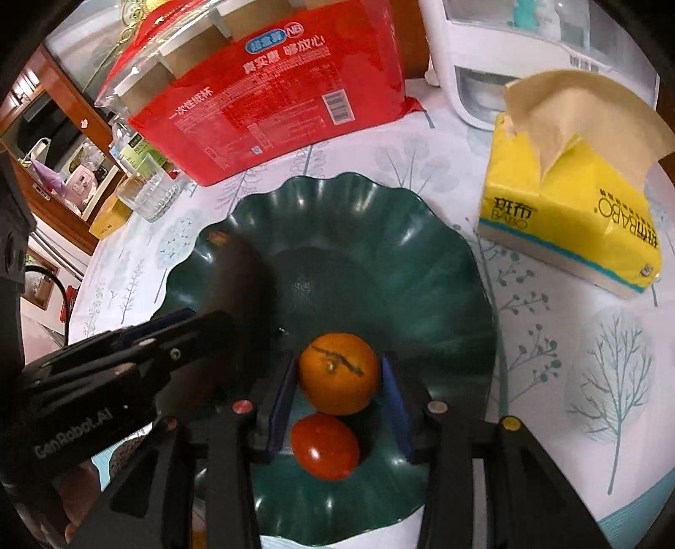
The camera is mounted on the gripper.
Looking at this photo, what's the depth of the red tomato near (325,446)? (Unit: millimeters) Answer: Estimated at 99 millimetres.
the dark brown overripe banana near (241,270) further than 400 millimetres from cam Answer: no
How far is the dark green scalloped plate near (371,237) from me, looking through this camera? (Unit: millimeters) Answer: It's about 160 millimetres away.
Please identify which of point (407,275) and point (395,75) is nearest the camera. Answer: point (407,275)
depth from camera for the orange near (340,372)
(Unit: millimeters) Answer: About 105 millimetres from the camera.
